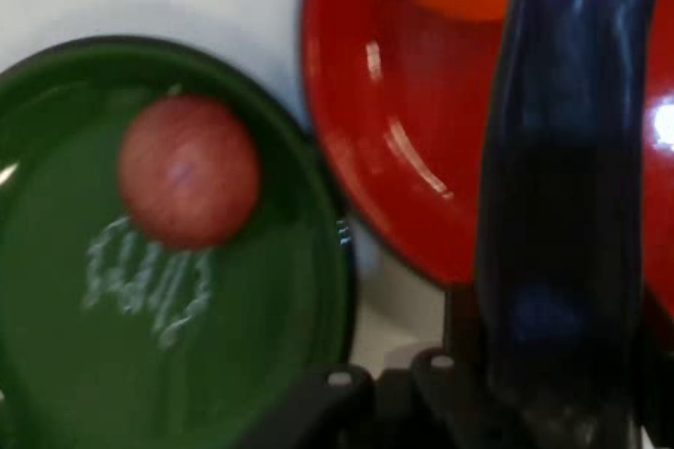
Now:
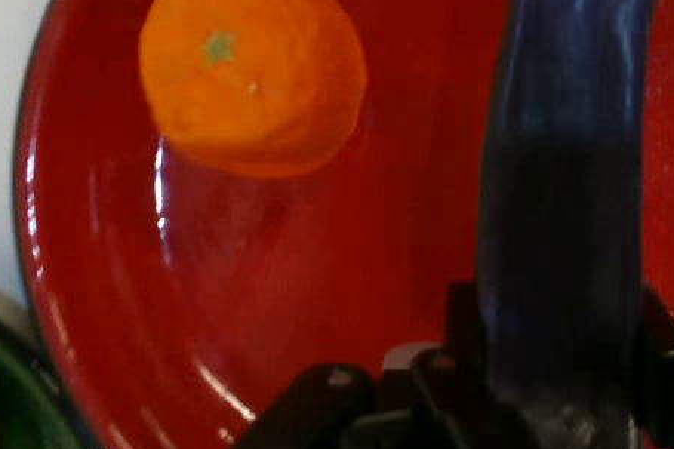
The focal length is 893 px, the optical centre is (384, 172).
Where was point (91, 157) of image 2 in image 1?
out of view
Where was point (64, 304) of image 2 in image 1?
[326, 89]
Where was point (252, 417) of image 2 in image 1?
[440, 192]
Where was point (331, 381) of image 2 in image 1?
on the gripper
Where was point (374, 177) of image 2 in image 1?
hidden
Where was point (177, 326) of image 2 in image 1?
[393, 123]
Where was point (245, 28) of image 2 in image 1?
out of view
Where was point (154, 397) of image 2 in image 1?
[377, 165]
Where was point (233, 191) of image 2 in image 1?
[442, 31]
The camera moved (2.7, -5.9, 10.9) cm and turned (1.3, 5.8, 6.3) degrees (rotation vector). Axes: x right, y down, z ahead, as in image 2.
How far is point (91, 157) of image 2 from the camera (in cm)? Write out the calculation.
In image 1: out of view, so can't triangulate
Depth ≈ 27.0 cm
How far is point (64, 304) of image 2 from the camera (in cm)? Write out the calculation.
In image 1: (326, 89)
Lens distortion: small
Without the rotation = (326, 89) rotated by (-1.3, -5.8, -6.3) degrees = (227, 120)
Parallax in y = 120 - 304 = -184 px
Pixels from centre = 120 - 172 = -52 px
Depth = (focal length × move down - pixels from centre × move ahead) / parallax = (893 × (-5.9) - (-52) × 10.9) / (-184) = (-5268.7 - (-566.8)) / (-184) = -4701.9 / (-184) = 25.6 cm
